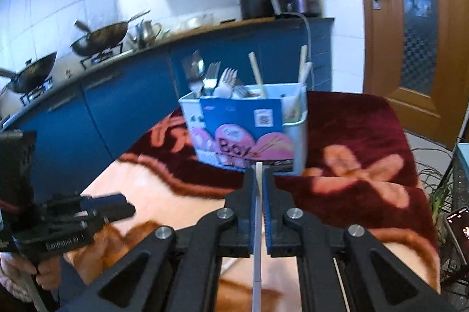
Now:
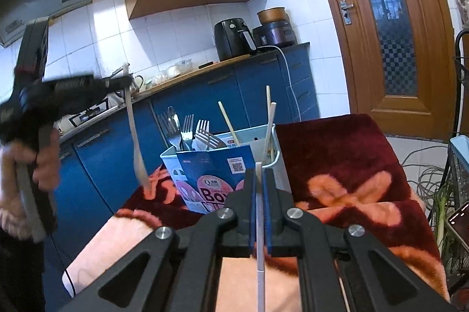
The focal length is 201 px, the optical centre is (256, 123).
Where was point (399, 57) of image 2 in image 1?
[420, 54]
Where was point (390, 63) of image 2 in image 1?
[410, 57]
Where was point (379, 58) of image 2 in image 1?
[401, 49]
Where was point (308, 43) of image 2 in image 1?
[333, 19]
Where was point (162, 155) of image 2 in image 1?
[181, 99]
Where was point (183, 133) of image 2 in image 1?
[206, 80]
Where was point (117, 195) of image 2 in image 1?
[121, 140]
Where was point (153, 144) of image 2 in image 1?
[164, 91]
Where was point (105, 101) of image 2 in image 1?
[119, 46]
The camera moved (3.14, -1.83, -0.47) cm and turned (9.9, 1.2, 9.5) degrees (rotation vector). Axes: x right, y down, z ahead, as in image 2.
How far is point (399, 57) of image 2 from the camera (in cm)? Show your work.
Match in image 1: (420, 54)
Lens distortion: too large to triangulate
Estimated depth ≈ 104.6 cm
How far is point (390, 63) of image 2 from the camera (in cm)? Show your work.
Match in image 1: (410, 57)
Lens distortion: too large to triangulate
Estimated depth ≈ 111.3 cm
